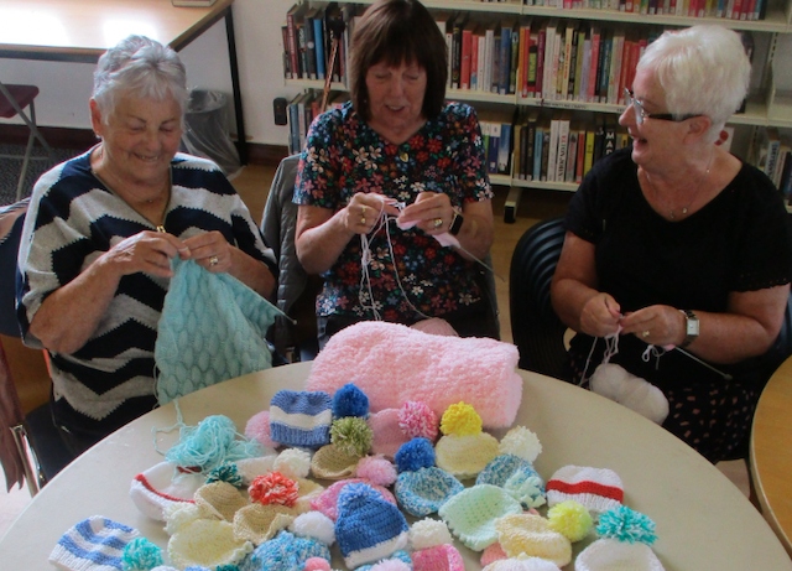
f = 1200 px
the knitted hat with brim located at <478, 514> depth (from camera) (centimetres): 195
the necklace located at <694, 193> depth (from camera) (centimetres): 249
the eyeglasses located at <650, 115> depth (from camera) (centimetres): 242
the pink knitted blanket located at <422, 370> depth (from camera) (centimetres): 218
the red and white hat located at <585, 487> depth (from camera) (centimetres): 198
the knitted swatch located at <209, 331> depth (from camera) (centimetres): 236
